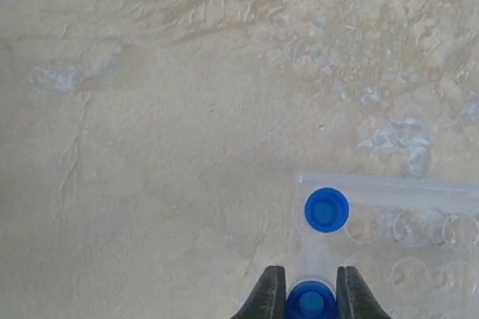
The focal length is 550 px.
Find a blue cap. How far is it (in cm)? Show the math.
Location: (325, 204)
Opposite edges: (327, 187), (327, 232)
Size in pixels = 232 − 187 = 45 px
Actual size ≈ 1.3 cm
Distance = focal length × actual size ÷ size in pixels = 550 × 1.3 ÷ 45 = 15.9 cm
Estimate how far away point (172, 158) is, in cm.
24.5
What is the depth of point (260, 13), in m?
0.254
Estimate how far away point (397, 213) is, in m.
0.246
